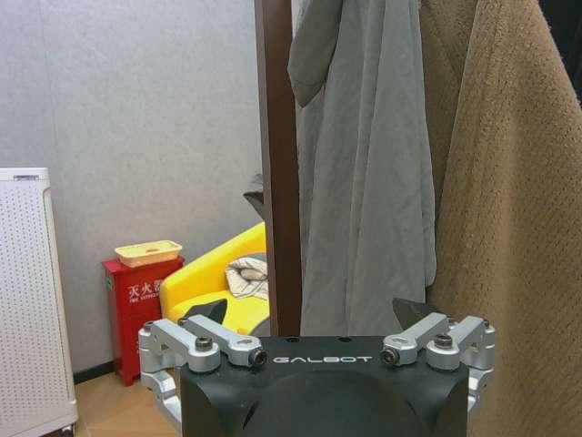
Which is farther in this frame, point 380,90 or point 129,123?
point 129,123

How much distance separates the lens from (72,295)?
5.522 ft

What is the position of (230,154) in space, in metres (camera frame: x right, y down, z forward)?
(-0.375, -0.418, 2.156)

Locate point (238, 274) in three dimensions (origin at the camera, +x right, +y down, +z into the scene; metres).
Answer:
(-0.268, 0.251, 1.780)

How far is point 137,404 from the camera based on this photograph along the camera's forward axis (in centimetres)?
156.1

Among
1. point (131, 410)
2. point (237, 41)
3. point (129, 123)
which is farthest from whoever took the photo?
point (237, 41)

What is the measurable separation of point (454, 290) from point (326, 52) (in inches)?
9.46

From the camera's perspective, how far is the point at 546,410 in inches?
10.60

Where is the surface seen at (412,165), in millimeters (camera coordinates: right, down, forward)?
(77, -38, 231)

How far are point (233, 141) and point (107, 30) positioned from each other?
0.82 meters

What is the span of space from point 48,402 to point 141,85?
145.2cm

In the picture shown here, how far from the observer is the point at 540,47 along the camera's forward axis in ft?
0.83

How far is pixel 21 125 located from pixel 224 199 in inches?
40.28

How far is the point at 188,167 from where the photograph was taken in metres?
2.00

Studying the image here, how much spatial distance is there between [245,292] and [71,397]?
78.0cm

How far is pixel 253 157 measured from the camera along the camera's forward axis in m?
2.26

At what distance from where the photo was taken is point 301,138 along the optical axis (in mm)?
402

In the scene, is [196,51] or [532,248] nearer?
[532,248]

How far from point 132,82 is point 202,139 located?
1.472ft

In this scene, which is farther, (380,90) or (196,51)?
(196,51)

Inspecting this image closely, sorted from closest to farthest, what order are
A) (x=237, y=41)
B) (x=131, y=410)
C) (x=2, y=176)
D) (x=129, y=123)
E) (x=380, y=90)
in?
(x=380, y=90)
(x=2, y=176)
(x=131, y=410)
(x=129, y=123)
(x=237, y=41)

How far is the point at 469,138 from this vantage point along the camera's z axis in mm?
270

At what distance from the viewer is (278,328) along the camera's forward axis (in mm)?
442
